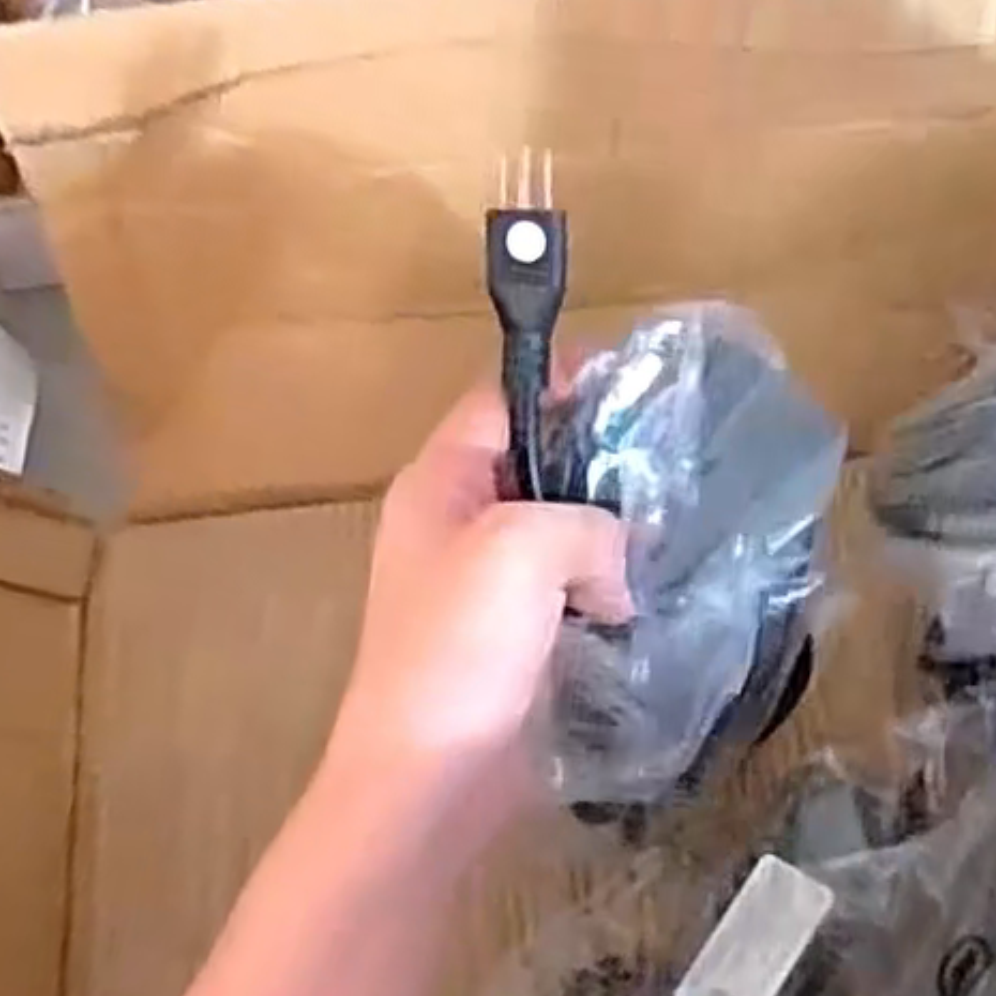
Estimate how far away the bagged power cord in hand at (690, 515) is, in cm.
40.5
